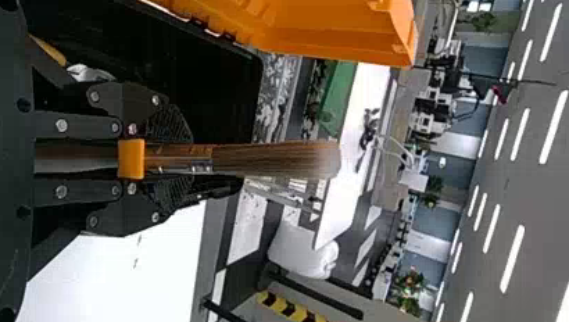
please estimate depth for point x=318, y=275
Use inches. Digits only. 97.0
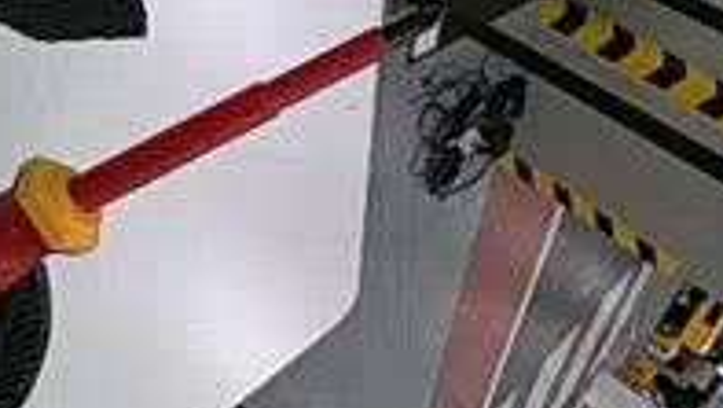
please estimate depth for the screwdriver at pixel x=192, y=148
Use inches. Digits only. 7.8
